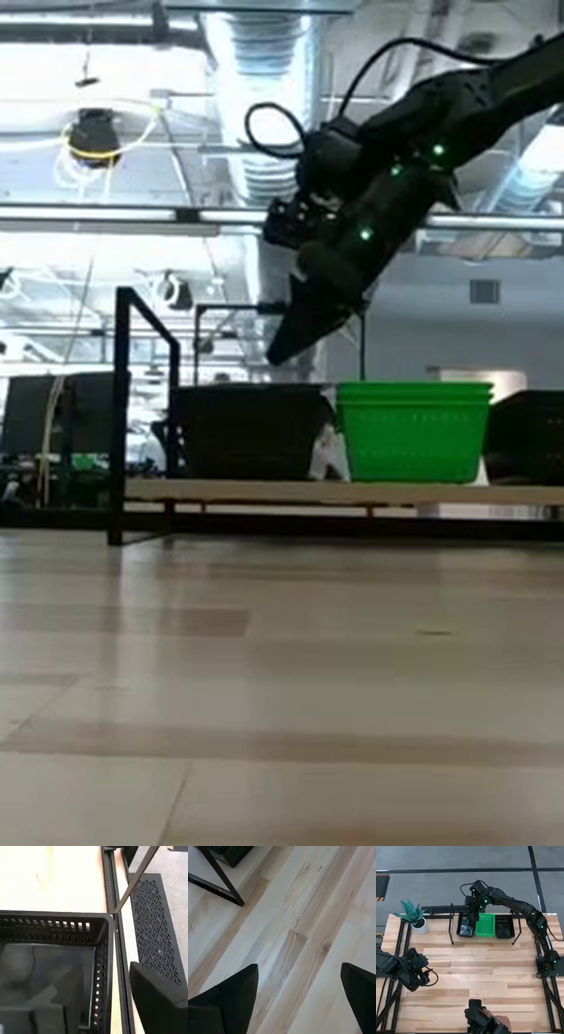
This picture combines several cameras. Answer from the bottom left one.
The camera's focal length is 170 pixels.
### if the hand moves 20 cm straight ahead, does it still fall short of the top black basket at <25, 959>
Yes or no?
no

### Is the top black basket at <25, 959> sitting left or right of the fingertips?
left

